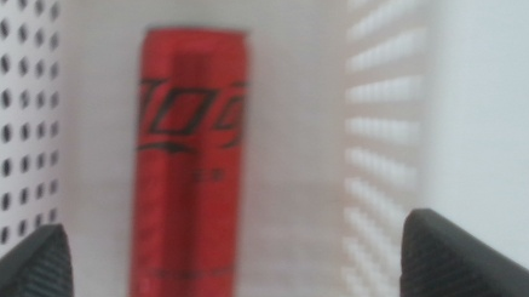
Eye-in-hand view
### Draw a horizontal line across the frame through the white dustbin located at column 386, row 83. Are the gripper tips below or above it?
In the frame, the gripper tips are below the white dustbin located at column 386, row 83.

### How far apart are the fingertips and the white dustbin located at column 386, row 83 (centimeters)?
I estimate 13.3 centimeters.

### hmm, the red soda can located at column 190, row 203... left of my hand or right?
Left, judging by the image.

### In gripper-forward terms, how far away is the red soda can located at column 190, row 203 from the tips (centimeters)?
Close to 9.8 centimeters.

